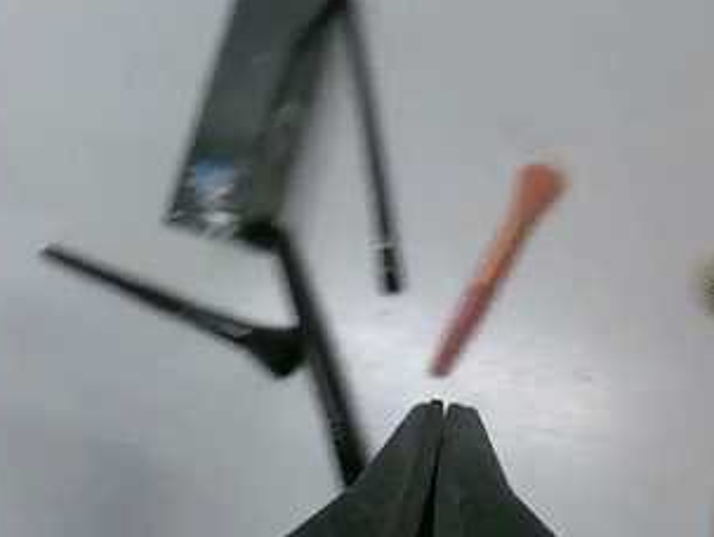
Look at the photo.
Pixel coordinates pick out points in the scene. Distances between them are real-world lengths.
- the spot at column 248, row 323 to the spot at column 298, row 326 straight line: 1.1 inches
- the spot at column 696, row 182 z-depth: 16.8 inches
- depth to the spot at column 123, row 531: 20.1 inches
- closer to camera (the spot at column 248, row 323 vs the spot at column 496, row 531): The spot at column 496, row 531
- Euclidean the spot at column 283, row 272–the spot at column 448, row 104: 4.8 inches
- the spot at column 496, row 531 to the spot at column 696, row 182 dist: 14.8 inches
